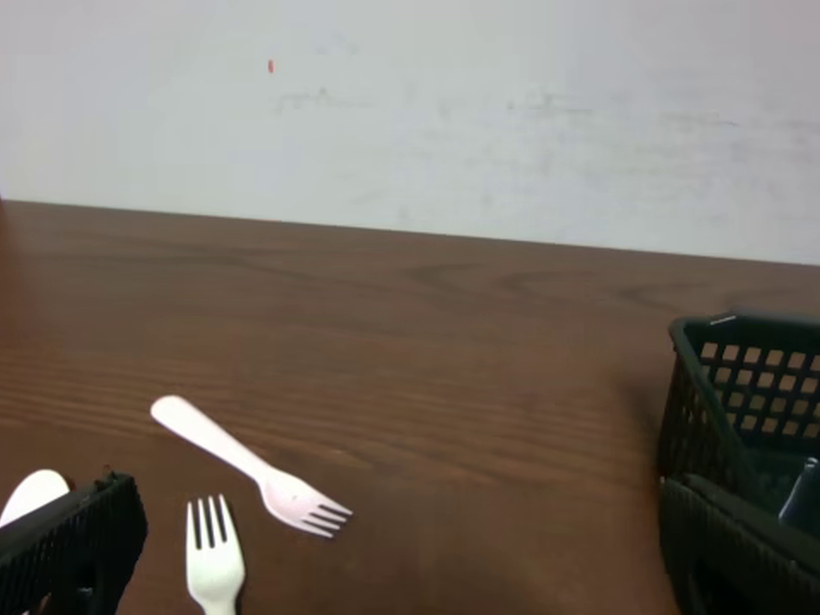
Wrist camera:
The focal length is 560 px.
- Are my fingertips within 60 centimetres of the black basket at pixel [778, 426]? True or false?
- true
